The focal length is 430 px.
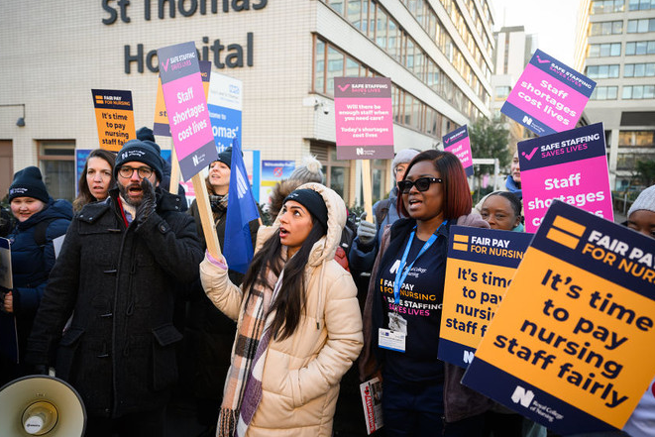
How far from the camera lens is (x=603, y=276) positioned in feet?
4.15

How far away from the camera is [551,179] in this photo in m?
2.58

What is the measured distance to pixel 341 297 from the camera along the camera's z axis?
2.17 metres

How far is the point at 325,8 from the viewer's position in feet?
43.5

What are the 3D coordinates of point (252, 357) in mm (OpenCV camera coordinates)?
(-396, 734, 2254)

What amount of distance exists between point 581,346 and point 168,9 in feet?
51.6

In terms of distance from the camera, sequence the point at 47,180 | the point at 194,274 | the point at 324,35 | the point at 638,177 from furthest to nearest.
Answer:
1. the point at 638,177
2. the point at 47,180
3. the point at 324,35
4. the point at 194,274

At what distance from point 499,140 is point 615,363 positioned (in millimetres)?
30893

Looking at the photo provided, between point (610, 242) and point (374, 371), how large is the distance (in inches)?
61.7

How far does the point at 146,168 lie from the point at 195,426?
2441 mm

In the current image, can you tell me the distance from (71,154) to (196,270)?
16.3 m

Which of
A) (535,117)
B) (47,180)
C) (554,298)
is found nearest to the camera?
(554,298)

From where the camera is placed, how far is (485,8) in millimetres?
44353

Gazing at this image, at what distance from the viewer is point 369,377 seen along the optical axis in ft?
8.05

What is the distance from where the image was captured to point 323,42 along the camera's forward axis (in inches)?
539

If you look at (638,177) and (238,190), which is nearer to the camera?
(238,190)

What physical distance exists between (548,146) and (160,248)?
2.40 m

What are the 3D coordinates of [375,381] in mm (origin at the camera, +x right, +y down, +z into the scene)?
(275, 934, 2423)

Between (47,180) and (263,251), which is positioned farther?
(47,180)

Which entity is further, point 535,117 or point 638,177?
point 638,177

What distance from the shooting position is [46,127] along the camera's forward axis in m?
16.1

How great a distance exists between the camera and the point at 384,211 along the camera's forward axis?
427cm

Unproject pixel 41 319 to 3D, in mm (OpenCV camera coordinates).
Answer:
(-1620, 574, 2464)
